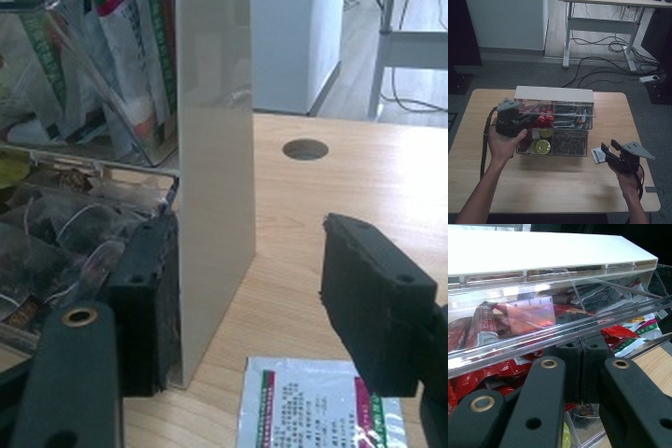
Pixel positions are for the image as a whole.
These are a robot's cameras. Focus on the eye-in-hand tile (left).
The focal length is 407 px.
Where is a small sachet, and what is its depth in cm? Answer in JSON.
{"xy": [312, 408], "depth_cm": 21.8}
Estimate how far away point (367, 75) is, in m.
2.313
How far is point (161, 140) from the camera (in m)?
0.176
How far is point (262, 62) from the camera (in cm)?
175.1
